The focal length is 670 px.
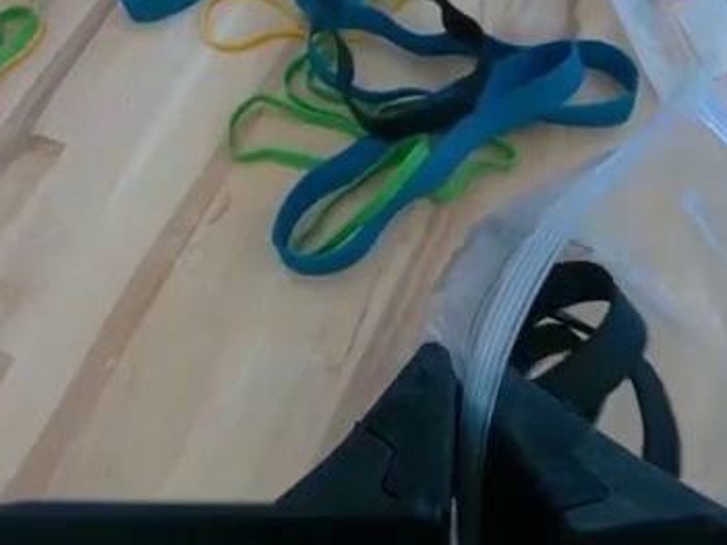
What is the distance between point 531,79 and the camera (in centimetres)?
29.8

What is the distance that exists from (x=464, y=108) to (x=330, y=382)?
0.132 m

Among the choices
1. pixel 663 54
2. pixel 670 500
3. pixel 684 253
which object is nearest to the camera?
pixel 670 500

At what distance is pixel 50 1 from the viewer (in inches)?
15.00

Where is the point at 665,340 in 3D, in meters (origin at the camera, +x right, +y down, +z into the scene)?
(0.110, 0.025, 0.242)

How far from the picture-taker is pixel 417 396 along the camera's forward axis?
0.083 metres

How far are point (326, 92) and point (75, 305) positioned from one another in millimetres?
151

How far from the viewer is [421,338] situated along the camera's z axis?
10.41 inches

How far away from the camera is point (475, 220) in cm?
28.4

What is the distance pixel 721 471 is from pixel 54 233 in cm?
28.9

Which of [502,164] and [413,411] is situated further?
[502,164]

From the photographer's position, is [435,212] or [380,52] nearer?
[435,212]

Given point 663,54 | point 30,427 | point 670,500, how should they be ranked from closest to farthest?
point 670,500
point 30,427
point 663,54

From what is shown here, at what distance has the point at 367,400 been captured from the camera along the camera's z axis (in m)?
0.256

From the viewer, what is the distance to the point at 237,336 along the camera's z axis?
0.274m

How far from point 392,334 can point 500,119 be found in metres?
0.106

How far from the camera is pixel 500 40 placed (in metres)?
0.312

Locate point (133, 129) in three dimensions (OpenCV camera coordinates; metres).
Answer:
(-0.113, -0.071, 0.330)

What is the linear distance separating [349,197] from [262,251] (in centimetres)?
4.5

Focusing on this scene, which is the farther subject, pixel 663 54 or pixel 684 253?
pixel 663 54

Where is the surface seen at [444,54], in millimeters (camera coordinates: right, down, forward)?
(40, -107, 326)

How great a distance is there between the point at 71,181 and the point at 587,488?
312 millimetres

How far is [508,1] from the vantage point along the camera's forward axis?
337mm
